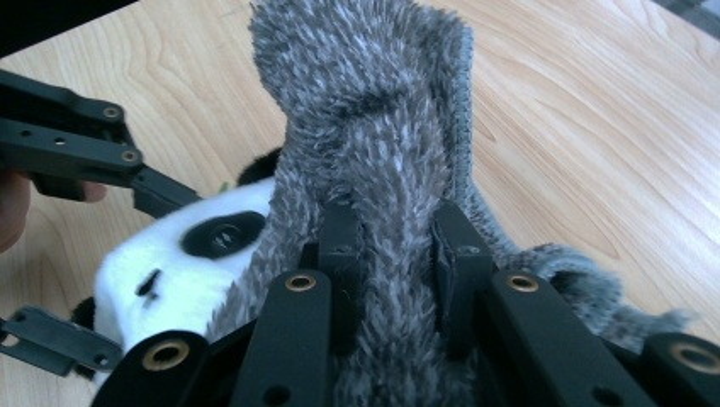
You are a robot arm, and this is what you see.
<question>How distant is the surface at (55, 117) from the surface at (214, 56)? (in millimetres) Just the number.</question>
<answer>174</answer>
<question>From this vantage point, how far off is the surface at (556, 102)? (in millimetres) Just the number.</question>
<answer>253</answer>
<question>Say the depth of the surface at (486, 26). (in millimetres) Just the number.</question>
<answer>290</answer>
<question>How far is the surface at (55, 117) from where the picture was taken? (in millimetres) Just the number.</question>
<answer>146</answer>
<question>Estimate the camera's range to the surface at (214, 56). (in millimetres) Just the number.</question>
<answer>298</answer>
